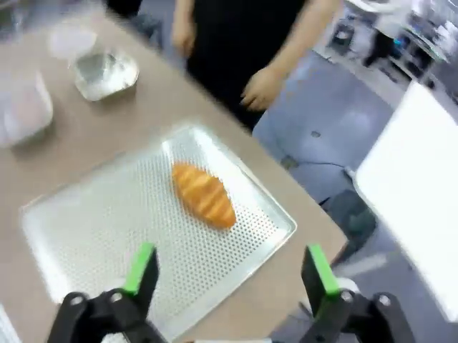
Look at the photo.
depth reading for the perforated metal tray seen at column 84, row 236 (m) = 0.37
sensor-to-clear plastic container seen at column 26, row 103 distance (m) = 0.46
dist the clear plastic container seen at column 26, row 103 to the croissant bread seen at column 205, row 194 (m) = 0.49
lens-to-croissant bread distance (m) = 0.41
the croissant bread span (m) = 0.12
